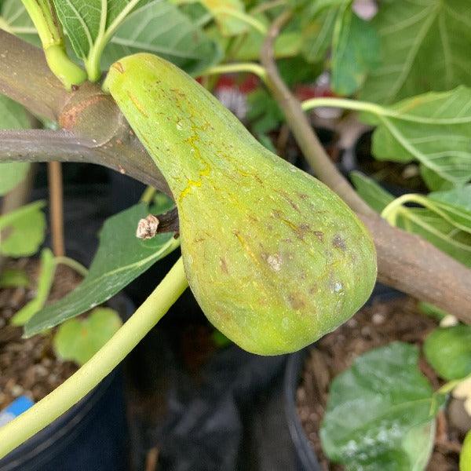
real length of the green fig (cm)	8.9
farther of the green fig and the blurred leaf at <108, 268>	blurred leaf
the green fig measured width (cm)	4.0
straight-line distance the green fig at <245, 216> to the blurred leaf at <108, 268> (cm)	7.5
